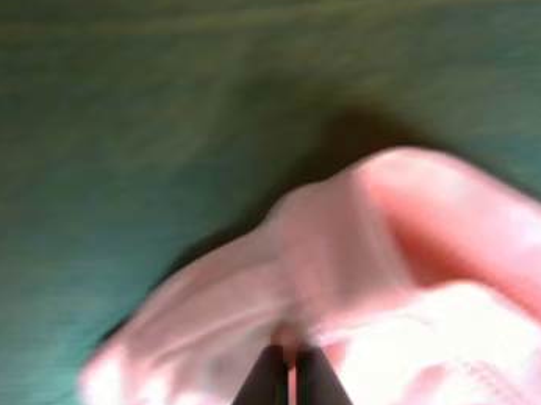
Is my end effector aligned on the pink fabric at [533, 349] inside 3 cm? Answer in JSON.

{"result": false}

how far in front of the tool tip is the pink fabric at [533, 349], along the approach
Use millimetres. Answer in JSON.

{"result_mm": 9}

